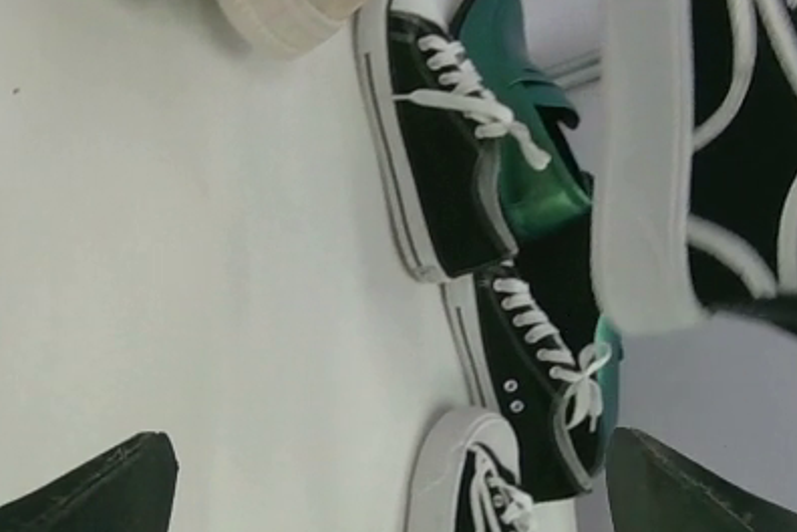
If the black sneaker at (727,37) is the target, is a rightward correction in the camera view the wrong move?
no
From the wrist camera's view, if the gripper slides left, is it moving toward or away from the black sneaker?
away from
